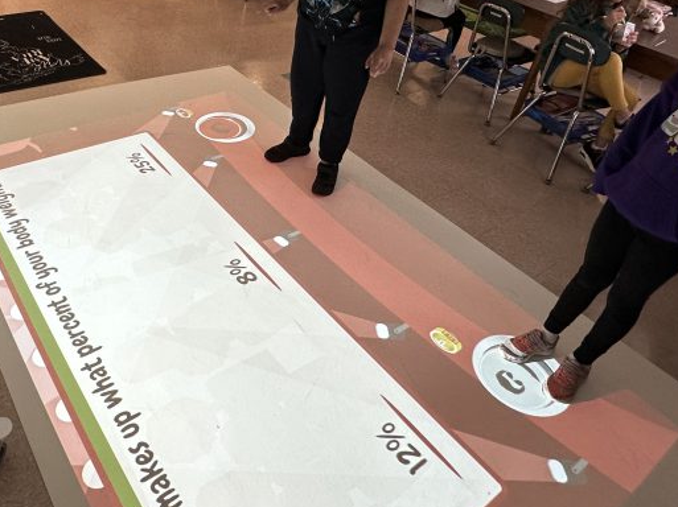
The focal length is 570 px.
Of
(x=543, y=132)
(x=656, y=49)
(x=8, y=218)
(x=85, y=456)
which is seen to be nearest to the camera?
(x=85, y=456)

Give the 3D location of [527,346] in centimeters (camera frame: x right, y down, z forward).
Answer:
(63, 31, 214)

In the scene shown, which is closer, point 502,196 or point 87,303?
point 87,303

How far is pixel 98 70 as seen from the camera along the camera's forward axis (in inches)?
130

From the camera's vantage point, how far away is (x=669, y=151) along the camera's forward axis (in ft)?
5.05

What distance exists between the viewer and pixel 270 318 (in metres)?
2.05

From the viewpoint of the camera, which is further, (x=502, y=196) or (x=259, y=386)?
(x=502, y=196)

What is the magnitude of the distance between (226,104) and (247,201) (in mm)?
952

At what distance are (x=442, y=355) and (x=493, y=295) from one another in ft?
1.51

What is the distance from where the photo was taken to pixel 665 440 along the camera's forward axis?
2052 millimetres

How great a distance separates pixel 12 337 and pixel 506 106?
3.42 meters

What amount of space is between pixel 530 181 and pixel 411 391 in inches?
67.9

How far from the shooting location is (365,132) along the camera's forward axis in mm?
3341

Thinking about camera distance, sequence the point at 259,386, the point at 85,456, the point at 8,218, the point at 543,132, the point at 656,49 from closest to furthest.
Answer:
the point at 85,456 < the point at 259,386 < the point at 8,218 < the point at 656,49 < the point at 543,132

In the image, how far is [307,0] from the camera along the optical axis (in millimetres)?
2252

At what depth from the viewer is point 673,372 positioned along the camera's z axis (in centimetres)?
233

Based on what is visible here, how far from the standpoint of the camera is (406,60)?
12.4 feet

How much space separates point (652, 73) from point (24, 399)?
3.28 meters

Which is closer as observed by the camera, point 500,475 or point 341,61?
point 500,475

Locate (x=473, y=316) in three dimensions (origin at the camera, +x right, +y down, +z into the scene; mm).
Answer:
(486, 223, 2311)

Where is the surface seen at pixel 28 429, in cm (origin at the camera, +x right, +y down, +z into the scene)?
(-91, 51, 159)

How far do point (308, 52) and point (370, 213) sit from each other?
2.59 ft

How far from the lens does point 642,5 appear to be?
9.97 ft
